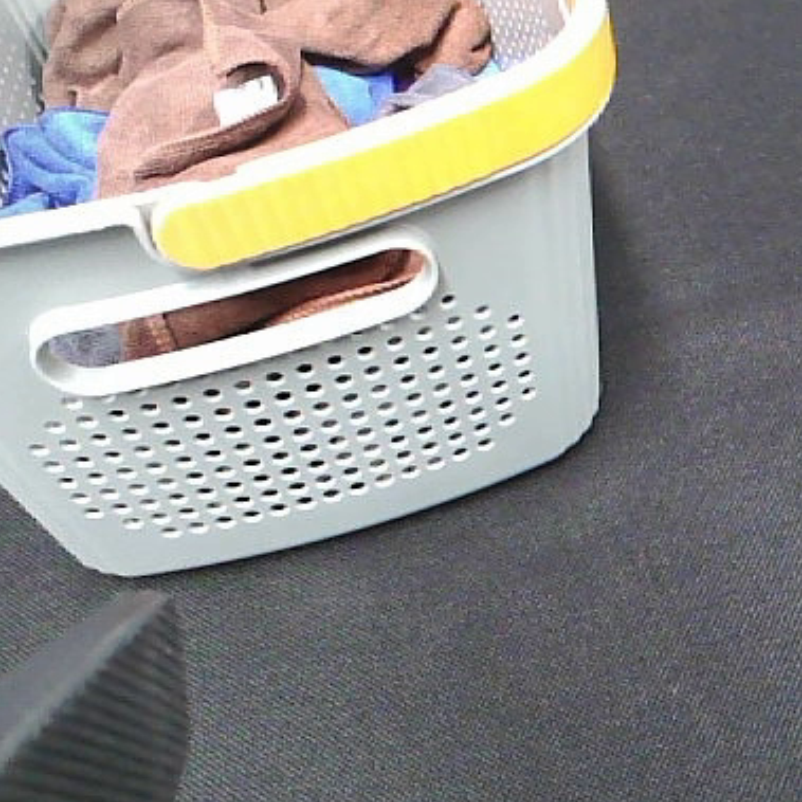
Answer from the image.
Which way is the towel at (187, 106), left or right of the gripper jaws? left
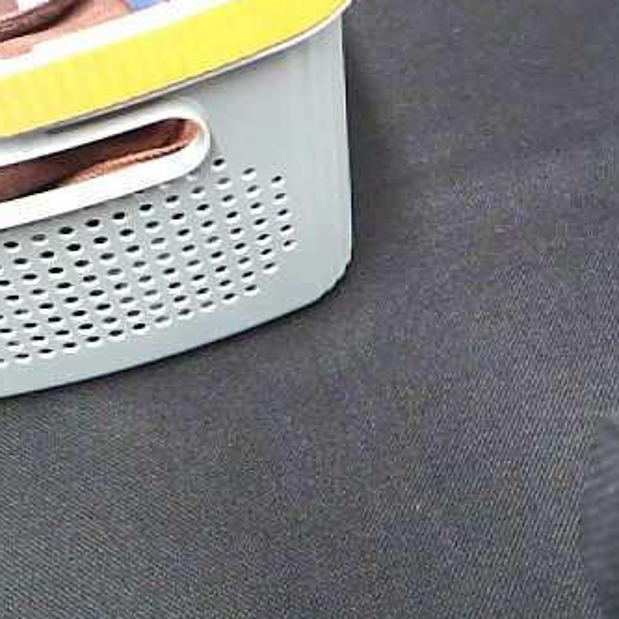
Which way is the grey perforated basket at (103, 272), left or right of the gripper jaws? left
